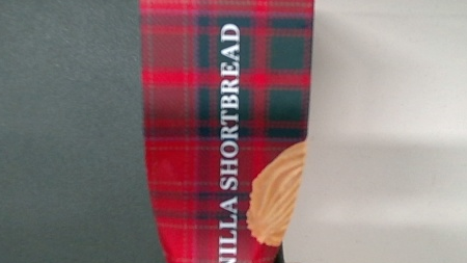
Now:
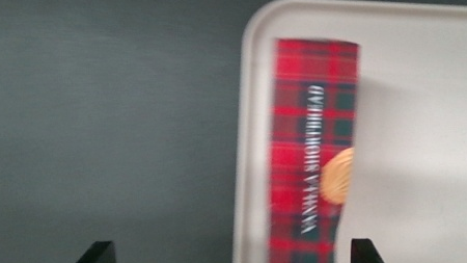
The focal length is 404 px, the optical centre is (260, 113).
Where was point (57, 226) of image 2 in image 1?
out of view
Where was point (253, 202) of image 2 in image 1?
hidden
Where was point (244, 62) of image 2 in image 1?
hidden
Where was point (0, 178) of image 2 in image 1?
out of view
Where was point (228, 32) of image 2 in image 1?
out of view
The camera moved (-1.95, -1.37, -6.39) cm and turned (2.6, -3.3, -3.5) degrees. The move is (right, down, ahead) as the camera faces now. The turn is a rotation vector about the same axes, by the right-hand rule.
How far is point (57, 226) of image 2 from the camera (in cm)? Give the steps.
In image 1: out of view, so can't triangulate
Depth by eye ≈ 29.6 cm
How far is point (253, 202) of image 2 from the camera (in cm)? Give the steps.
In image 1: hidden, so can't triangulate
Depth by eye ≈ 29.4 cm
